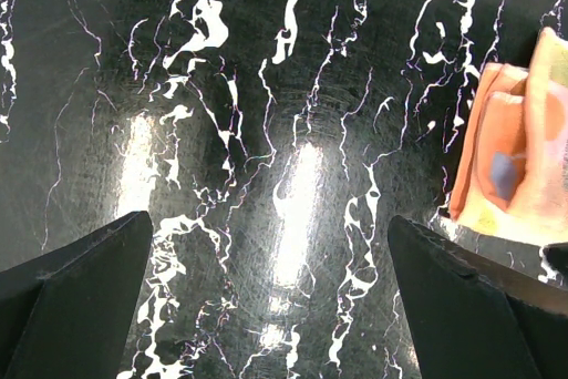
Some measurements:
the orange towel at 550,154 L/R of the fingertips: right
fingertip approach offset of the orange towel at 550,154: 119 mm
